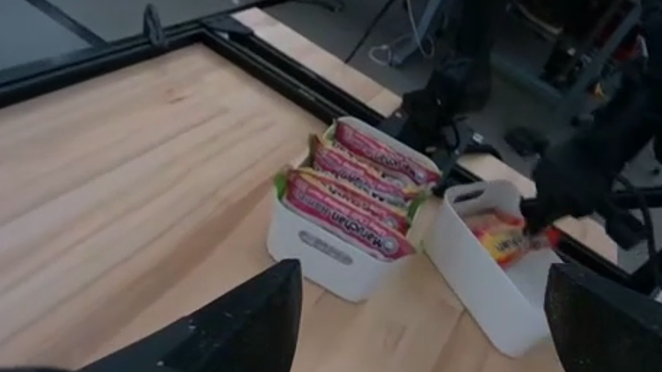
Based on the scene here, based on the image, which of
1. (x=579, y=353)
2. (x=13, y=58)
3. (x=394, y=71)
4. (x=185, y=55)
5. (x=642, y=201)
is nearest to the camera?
(x=579, y=353)

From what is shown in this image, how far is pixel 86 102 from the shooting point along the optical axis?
58.9 cm

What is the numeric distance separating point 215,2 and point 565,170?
8.755 feet

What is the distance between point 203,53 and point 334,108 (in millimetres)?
212

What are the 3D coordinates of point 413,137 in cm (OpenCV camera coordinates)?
(11.3, -6.6, 63.8)

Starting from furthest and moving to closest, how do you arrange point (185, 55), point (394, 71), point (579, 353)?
point (394, 71)
point (185, 55)
point (579, 353)

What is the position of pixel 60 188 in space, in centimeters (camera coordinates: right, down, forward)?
(-26.2, 0.3, 49.1)

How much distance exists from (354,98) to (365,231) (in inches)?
14.58

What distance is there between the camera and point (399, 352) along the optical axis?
1.531 feet

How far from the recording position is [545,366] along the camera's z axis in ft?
1.656

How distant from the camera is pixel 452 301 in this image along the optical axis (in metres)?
0.535

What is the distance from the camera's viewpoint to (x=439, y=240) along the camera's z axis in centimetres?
56.0

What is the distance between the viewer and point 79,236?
1.511 feet

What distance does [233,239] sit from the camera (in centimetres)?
50.8

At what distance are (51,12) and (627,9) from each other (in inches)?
121.10

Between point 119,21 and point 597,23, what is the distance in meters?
2.735

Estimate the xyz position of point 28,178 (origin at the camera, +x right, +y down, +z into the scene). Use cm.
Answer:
(-29.0, -0.7, 49.0)

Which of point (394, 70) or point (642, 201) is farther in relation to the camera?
point (394, 70)

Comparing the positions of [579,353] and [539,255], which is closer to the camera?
[579,353]

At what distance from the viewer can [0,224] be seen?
1.464 feet

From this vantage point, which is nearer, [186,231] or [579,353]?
[579,353]

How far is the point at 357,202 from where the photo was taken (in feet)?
1.488
